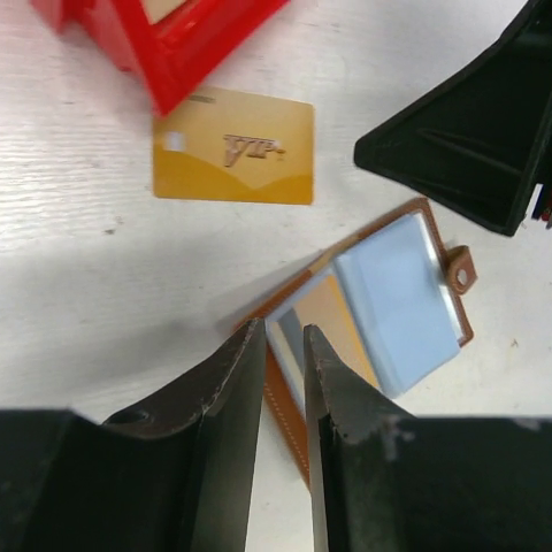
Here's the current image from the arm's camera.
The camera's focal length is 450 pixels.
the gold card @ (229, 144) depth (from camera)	221 millimetres
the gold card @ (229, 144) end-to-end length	84 millimetres
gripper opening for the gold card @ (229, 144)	54 millimetres
